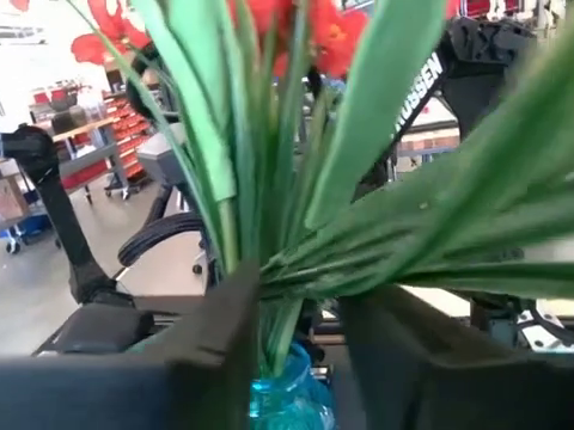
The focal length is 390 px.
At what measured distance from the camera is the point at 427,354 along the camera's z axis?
0.208 ft

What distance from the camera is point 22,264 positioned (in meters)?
3.426

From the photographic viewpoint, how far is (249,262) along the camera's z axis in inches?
3.92

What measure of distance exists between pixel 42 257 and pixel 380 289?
417.3 centimetres

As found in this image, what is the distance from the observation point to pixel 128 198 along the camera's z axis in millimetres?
4587

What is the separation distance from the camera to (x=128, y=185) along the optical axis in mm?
4783

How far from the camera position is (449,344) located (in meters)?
0.063

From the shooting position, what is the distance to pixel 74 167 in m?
4.017

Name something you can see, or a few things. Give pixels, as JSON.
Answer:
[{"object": "long green leaves", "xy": [451, 227]}]

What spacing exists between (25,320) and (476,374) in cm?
315.4

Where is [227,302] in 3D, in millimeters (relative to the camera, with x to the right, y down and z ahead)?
(-12, 17, 75)

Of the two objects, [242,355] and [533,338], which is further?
[533,338]

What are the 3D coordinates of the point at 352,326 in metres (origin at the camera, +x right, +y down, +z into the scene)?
(0.016, 0.027, 0.097)

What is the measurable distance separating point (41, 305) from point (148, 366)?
10.724ft

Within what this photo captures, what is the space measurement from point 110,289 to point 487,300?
579 mm

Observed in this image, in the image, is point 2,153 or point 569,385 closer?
point 569,385

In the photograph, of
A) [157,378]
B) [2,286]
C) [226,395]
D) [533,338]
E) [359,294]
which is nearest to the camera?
[157,378]

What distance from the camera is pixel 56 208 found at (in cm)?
61.4
